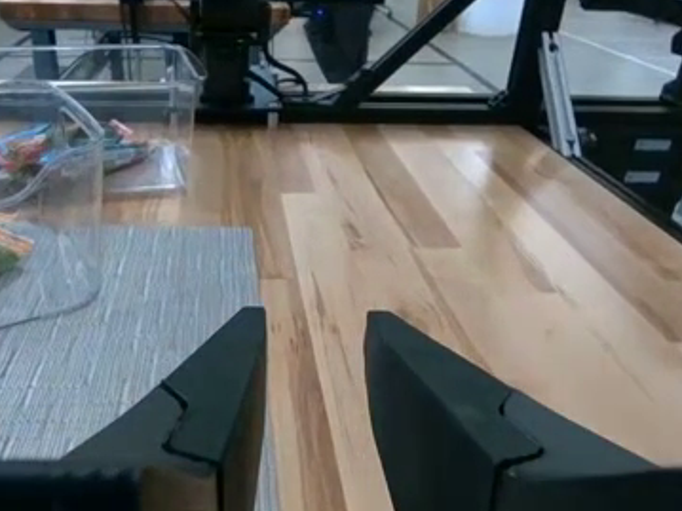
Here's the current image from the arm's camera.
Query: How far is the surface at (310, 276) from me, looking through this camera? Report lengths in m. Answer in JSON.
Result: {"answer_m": 0.437}
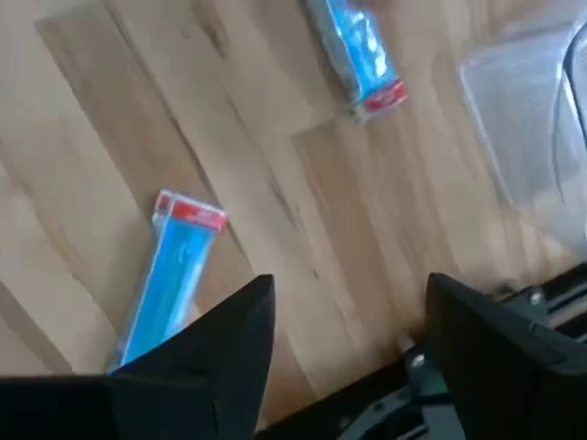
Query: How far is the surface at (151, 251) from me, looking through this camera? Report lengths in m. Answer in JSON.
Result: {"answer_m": 0.249}
